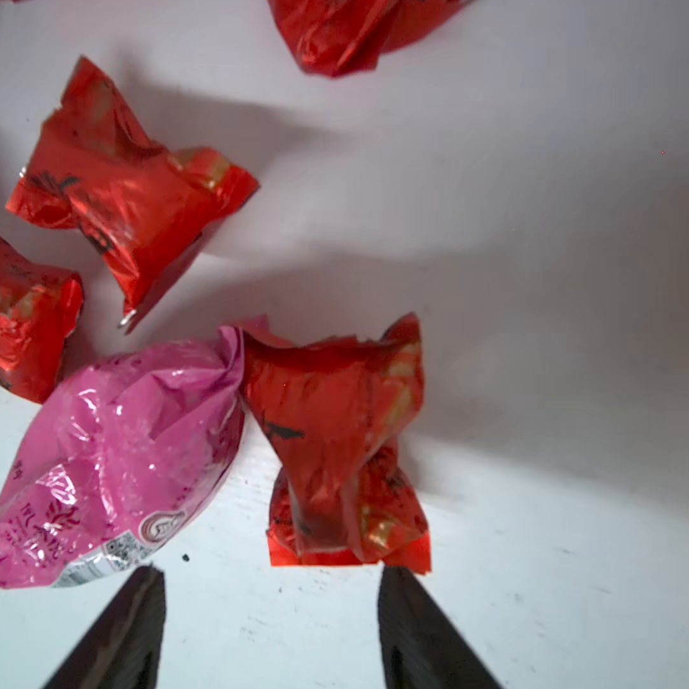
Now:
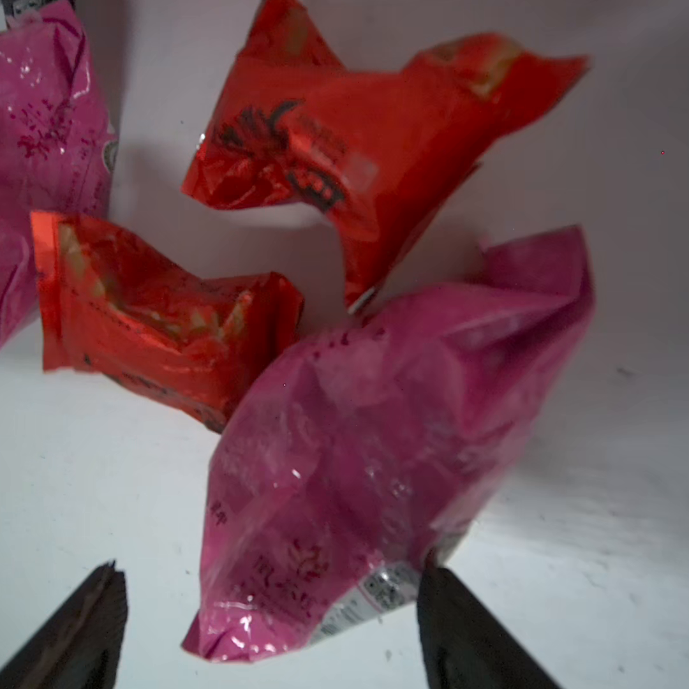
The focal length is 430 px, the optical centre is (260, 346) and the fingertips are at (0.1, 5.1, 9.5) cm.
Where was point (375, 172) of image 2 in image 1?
[132, 234]
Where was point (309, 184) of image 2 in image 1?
[91, 234]
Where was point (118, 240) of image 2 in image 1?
out of view
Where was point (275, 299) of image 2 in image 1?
[64, 296]
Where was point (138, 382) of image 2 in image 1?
out of view
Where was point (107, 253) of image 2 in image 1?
out of view
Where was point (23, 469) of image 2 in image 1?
out of view
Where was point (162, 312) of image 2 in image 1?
out of view
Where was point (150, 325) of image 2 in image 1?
out of view
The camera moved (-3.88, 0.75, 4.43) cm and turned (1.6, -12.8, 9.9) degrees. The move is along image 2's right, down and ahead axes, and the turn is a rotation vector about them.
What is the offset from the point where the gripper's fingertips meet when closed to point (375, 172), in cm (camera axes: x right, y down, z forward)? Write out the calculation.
Match in image 1: (132, 234)
Lens distortion: small
With the camera's turn undone = (132, 234) rotated by (-1.6, 12.8, -9.9) degrees = (216, 266)
Parallax in x = 216 - 375 = -159 px
Pixels from centre = 216 - 260 = -44 px
Depth = (focal length * move right - pixels from centre * move ahead) / parallax = (430 * (-3.88) - (-44) * 4.43) / (-159) = (-1668.4 - (-194.92)) / (-159) = -1473.48 / (-159) = 9.3 cm
Right of the camera: about 2.5 cm
Down from the camera: about -3.5 cm
Offset = (right, down, depth) - fingertips = (2.5, -3.5, 9.3) - (0.1, 5.1, 9.5) = (2.4, -8.6, -0.2) cm
Between the fingers? no
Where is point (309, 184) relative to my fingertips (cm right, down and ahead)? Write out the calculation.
Match in image 1: (91, 234)
Lens distortion: small
With the camera's turn undone = (91, 234) rotated by (-1.6, 12.8, -9.9) degrees = (181, 274)
Parallax in x = 181 - 309 = -128 px
Pixels from centre = 181 - 260 = -79 px
Depth = (focal length * move right - pixels from centre * move ahead) / parallax = (430 * (-3.88) - (-79) * 4.43) / (-128) = (-1668.4 - (-349.97)) / (-128) = -1318.43 / (-128) = 10.3 cm
Right of the camera: about 1.2 cm
Down from the camera: about -3.6 cm
Offset = (right, down, depth) - fingertips = (1.2, -3.6, 10.3) - (0.1, 5.1, 9.5) = (1.1, -8.7, 0.8) cm
Between the fingers? no
